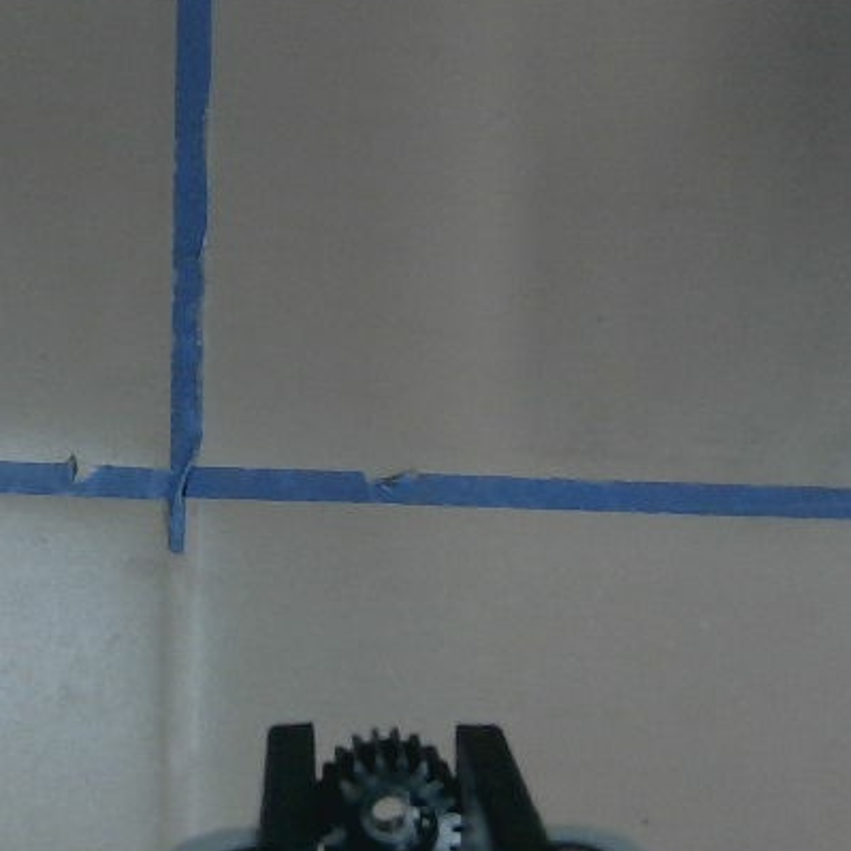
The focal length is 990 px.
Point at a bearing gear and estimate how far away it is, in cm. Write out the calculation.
Pixel: (399, 773)
Edges: (324, 815), (454, 807)
Apparent span = √((454 - 324)² + (815 - 807)²) = 130 px
Real span ≈ 1.8 cm
Depth = focal length × real span / apparent span = 990 × 1.8 / 130 = 13.7 cm
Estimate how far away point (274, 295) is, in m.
0.296
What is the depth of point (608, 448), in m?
0.306
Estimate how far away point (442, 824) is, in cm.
13.0
